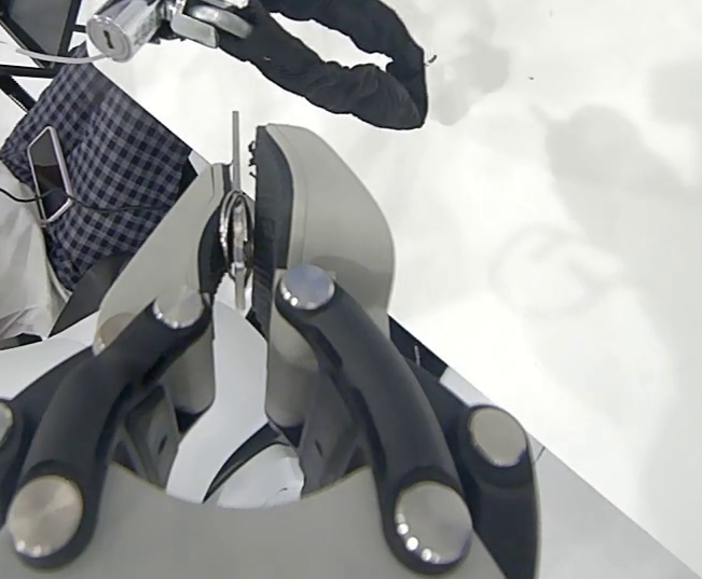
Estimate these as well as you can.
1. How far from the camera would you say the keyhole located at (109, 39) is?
14 centimeters
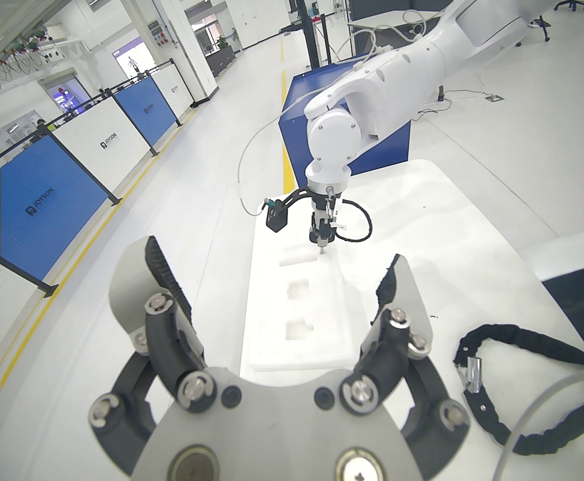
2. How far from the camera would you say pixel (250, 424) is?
5 centimeters
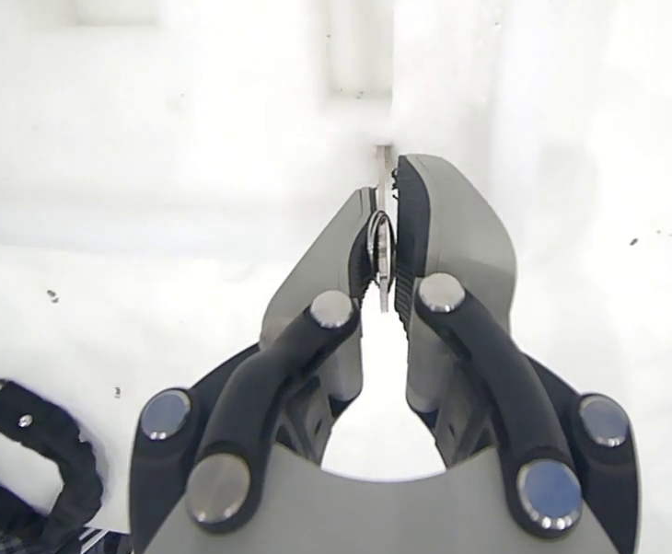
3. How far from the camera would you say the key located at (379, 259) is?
12 centimeters
